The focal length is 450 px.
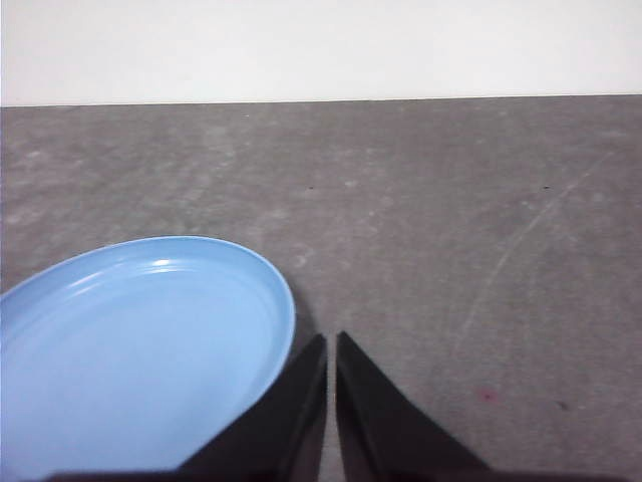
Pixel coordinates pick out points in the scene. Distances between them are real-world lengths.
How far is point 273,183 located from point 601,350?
0.33m

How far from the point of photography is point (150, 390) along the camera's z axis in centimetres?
25.6

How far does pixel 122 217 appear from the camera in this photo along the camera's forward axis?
1.414 feet

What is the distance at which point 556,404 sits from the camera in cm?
24.0

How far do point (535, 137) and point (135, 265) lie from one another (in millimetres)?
463

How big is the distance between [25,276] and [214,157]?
0.811 ft

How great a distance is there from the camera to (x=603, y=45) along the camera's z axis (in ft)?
2.05

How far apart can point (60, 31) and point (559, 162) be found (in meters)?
0.72

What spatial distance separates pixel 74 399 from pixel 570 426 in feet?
0.87

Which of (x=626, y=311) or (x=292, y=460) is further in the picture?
(x=626, y=311)

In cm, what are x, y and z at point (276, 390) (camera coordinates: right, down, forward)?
(-1.0, 3.0, 9.0)

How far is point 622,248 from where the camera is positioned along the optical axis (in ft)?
1.15

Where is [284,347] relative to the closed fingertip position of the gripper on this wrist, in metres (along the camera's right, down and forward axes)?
(-0.025, 0.030, 0.125)

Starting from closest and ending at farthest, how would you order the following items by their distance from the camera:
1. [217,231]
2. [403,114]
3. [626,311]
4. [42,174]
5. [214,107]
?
[626,311], [217,231], [42,174], [403,114], [214,107]

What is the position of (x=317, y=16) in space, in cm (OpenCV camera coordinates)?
(-1.6, -31.4, 64.1)

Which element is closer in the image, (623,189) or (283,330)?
(283,330)

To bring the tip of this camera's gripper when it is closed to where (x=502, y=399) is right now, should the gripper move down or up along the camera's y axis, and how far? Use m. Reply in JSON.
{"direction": "down", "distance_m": 0.056}

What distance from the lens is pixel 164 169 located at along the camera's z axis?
0.52 m

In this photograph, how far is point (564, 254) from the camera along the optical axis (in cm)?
34.8

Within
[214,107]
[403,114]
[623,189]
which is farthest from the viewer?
[214,107]

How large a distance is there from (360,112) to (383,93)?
6.7 cm

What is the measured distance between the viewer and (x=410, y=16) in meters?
0.63

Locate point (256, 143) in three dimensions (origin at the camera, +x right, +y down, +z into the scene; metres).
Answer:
(-0.092, -0.123, 0.575)

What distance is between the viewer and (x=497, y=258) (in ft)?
1.14

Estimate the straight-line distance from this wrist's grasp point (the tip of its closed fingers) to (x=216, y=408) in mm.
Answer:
145

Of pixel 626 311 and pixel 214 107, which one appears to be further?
pixel 214 107

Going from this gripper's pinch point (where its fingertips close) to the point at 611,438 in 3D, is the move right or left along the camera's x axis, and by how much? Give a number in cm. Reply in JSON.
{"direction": "right", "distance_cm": 13.7}
